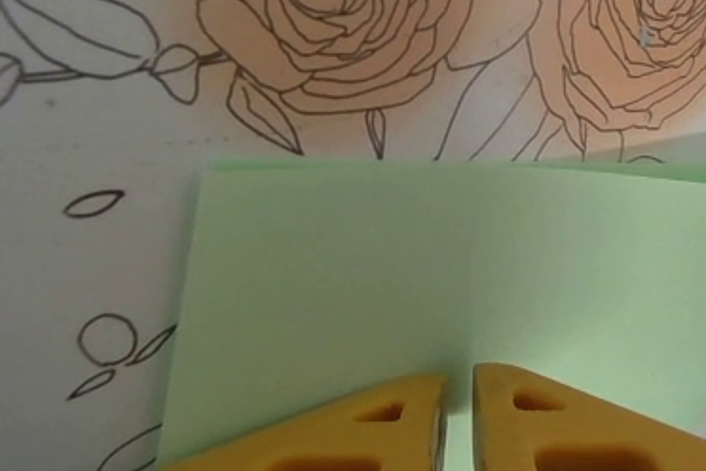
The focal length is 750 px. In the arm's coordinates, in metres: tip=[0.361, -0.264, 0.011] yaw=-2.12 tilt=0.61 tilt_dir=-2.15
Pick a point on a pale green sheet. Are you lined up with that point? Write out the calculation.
Pale green sheet: at (342, 278)
Where the gripper would land, going straight down: (448, 394)
Gap right in the picture: about -0.013 m
Gap up in the picture: about 0.025 m
Picture right, in the arm's axes = (cos(yaw), sin(yaw)) = (cos(-2.12), sin(-2.12)) = (-0.522, -0.853)
Picture up, in the arm's axes = (-sin(yaw), cos(yaw)) = (0.853, -0.522)
Move = gap right * picture right + gap up * picture up = -0.013 * (-0.522, -0.853) + 0.025 * (0.853, -0.522) = (0.028, -0.002) m
Target = tip + move = (0.361, -0.264) + (0.028, -0.002) = (0.389, -0.266) m
Distance to move = sqrt(0.028^2 + (-0.002)^2) = 0.028 m
Lined up (within 0.02 m)? 0.028 >= 0.02, so no
